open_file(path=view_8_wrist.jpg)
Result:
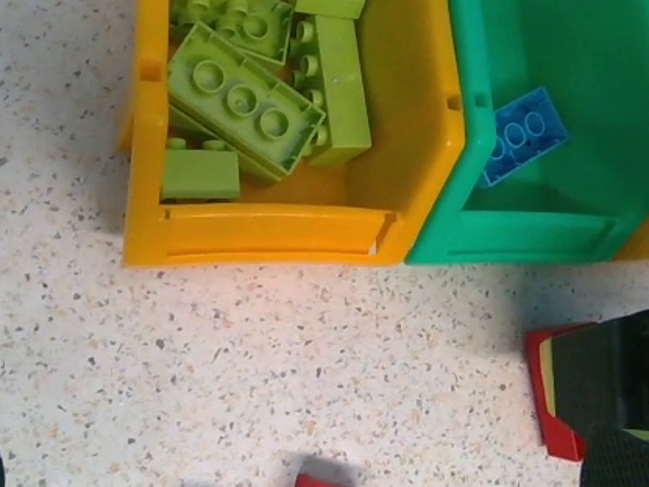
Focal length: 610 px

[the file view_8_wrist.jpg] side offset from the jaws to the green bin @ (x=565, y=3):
0.144 m right
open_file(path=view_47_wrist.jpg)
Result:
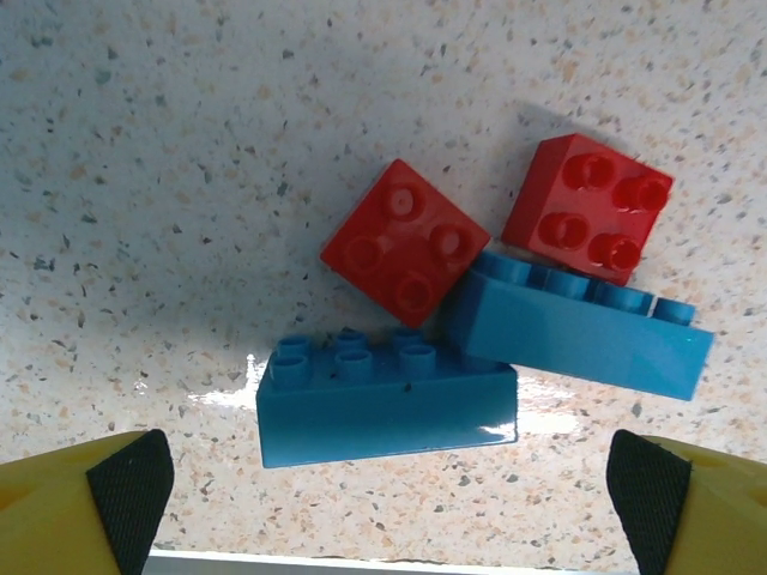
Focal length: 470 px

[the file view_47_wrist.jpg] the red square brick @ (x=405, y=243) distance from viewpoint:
0.115 m
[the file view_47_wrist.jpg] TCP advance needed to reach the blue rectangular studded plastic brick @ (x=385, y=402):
0.019 m
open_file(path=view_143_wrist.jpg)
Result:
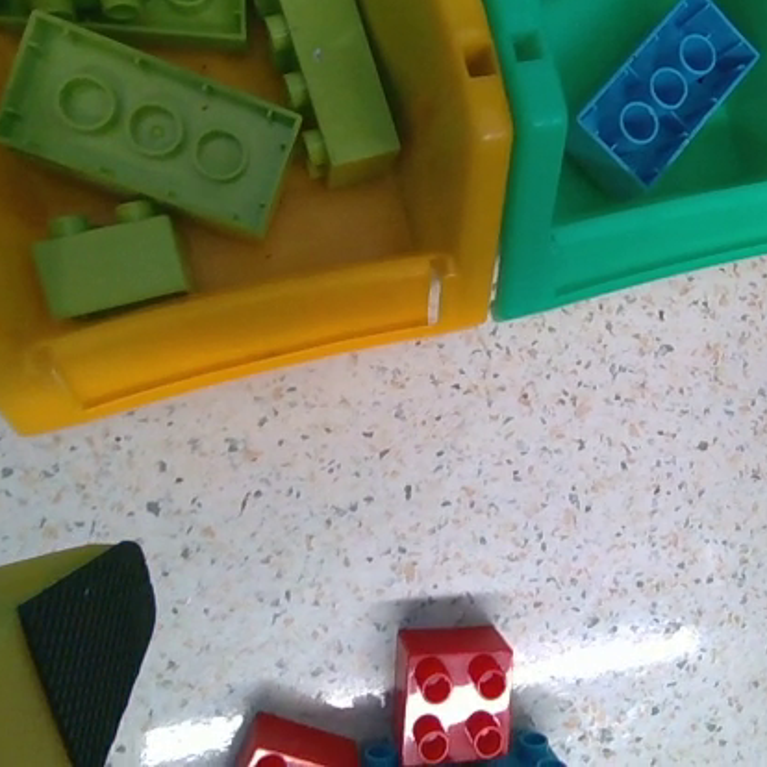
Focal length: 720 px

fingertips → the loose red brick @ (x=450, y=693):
0.132 m
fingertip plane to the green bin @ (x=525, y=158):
0.090 m
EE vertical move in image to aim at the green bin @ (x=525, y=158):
Up
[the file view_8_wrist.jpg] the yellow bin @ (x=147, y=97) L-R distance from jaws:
0.045 m left
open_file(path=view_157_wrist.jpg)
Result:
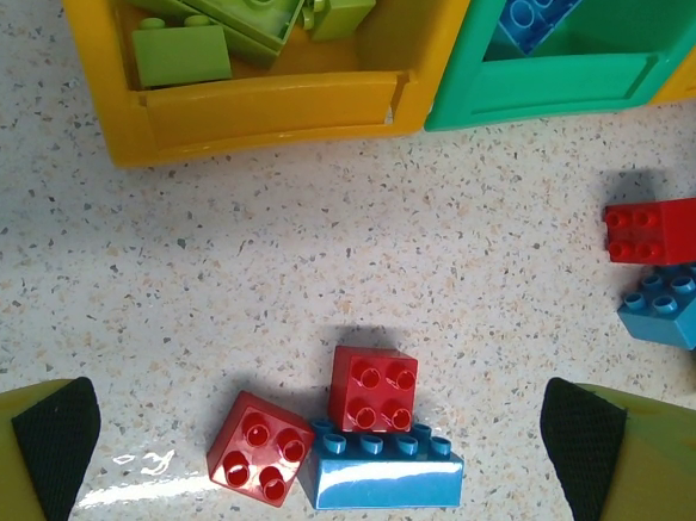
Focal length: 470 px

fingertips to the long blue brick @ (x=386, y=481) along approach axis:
0.051 m
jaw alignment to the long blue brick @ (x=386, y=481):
0.026 m right, 0.096 m down
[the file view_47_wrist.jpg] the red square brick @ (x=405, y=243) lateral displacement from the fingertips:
0.003 m right
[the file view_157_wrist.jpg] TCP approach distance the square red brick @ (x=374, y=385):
0.074 m
